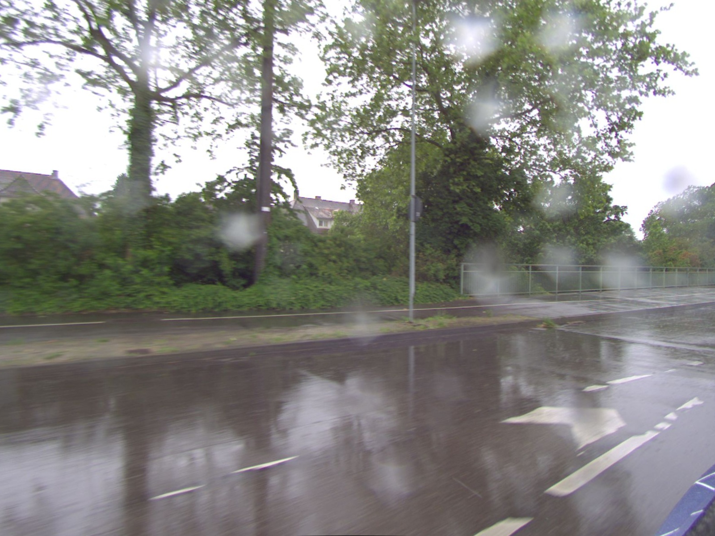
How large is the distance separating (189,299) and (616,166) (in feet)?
47.4

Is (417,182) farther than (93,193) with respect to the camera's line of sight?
Yes

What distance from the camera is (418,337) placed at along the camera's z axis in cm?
956

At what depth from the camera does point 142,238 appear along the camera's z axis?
12039 mm

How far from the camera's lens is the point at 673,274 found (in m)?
28.3

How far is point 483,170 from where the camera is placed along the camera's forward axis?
16.9 meters

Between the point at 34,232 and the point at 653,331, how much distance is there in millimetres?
14953

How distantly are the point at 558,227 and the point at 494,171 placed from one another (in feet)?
73.9

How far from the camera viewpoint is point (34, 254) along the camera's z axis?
1132cm

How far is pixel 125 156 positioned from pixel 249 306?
195 inches

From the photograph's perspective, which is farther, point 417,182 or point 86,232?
point 417,182

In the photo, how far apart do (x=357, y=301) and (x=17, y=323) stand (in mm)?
8657

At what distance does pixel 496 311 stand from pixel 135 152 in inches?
425

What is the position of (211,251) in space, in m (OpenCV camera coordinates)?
(-4.12, -0.46, 12.48)

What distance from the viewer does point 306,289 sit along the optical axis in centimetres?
1331

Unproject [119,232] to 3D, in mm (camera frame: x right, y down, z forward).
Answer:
(-6351, -929, 11782)

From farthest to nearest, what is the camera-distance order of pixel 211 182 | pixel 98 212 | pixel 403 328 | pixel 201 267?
pixel 211 182 → pixel 201 267 → pixel 98 212 → pixel 403 328

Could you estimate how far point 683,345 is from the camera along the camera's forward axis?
8.80 metres

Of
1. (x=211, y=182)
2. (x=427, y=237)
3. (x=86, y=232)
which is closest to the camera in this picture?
(x=86, y=232)

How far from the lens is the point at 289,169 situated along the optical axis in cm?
1875

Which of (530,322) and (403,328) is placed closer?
(403,328)

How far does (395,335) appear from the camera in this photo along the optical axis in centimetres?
920

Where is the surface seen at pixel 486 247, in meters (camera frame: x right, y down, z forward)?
(5.32, -0.80, 18.27)
